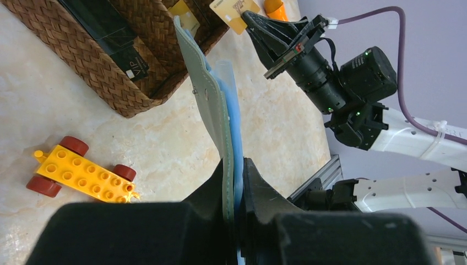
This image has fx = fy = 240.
Q1. Give the thin flat yellowish card's location relative to the fingertip point as (x, y, z) in millimeters; axes follow the camera with x forward, y left, z up.
A1. (180, 4, 186)

